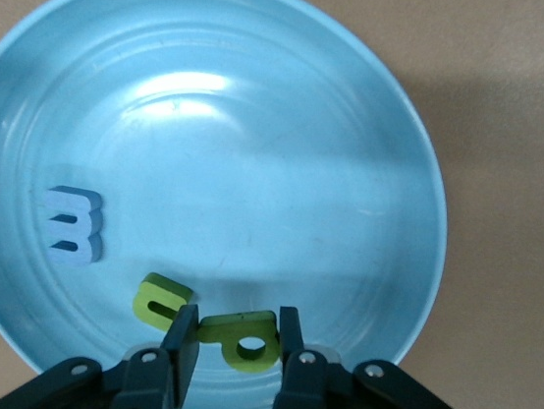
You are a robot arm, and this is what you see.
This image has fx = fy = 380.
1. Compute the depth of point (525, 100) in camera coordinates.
14.9 cm.
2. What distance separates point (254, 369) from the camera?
15.6 cm.
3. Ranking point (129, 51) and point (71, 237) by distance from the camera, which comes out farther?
Point (71, 237).
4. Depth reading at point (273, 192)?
16.4 cm.
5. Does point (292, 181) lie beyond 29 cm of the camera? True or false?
False.
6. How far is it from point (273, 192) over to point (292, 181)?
0.9 cm.
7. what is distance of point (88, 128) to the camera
16.0 cm.
